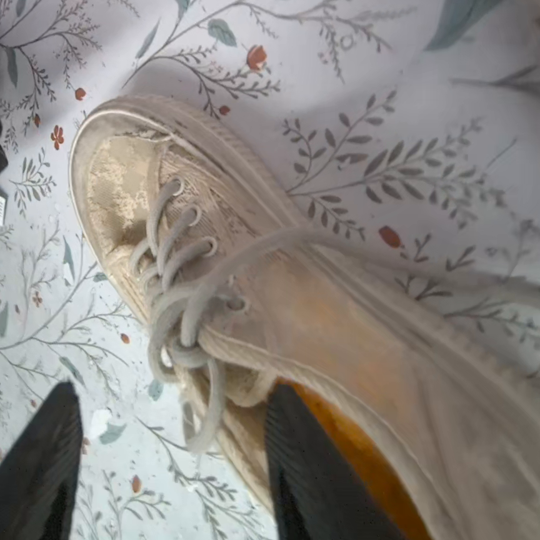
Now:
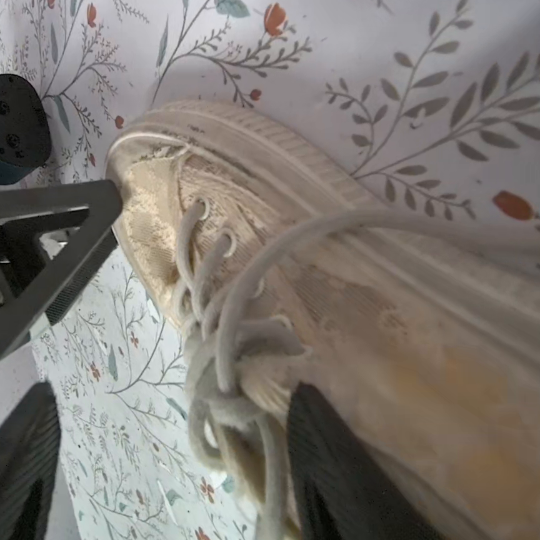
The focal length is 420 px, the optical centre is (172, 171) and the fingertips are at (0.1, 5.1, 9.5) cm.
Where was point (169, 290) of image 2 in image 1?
[123, 249]
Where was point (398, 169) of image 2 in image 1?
[321, 196]
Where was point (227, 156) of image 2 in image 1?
[207, 153]
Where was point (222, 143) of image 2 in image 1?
[202, 141]
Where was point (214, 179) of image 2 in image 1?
[193, 166]
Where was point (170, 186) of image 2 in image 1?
[152, 163]
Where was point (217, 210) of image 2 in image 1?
[190, 190]
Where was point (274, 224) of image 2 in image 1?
[239, 208]
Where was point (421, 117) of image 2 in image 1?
[346, 163]
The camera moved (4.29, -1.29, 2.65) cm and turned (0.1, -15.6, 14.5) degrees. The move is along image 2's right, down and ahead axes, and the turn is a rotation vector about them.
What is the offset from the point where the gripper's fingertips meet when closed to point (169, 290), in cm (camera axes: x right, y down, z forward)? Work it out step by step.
Same point in image 1: (123, 249)
Lens distortion: small
Without the rotation = (123, 249) rotated by (-0.1, 15.6, -14.5) degrees = (259, 246)
Shift in x = 259 − 169 = 90 px
Pixels from centre = 259 − 172 = 87 px
Depth = (focal length × move right − pixels from centre × move ahead) ÷ shift = (420 × 4.29 − 87 × 2.65) ÷ 90 = (1801.8 − 230.55) ÷ 90 = 1571.25 ÷ 90 = 17.5 cm
Right of the camera ≈ -0.1 cm
Down from the camera ≈ 4.6 cm
From the fingertips = (right, down, depth) − fingertips = (-0.1, 4.6, 17.5) − (0.1, 5.1, 9.5) = (-0.2, -0.5, 8.0) cm
Between the fingers? no
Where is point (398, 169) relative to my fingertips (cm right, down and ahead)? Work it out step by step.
Same point in image 1: (321, 196)
Lens distortion: small
Without the rotation = (321, 196) rotated by (-0.1, 15.6, -14.5) degrees = (468, 141)
Shift in x = 468 − 398 = 70 px
Pixels from centre = 468 − 172 = 296 px
Depth = (focal length × move right − pixels from centre × move ahead) ÷ shift = (420 × 4.29 − 296 × 2.65) ÷ 70 = (1801.8 − 784.4) ÷ 70 = 1017.4 ÷ 70 = 14.5 cm
Right of the camera = (x − centre x) × depth ÷ focal length = (398 − 172) × 14.5 ÷ 420 = 7.8 cm
Down from the camera = (y − centre y) × depth ÷ focal length = (169 − 171) × 14.5 ÷ 420 = -0.1 cm
From the fingertips = (right, down, depth) − fingertips = (7.8, -0.1, 14.5) − (0.1, 5.1, 9.5) = (7.7, -5.2, 5.0) cm
Between the fingers? no
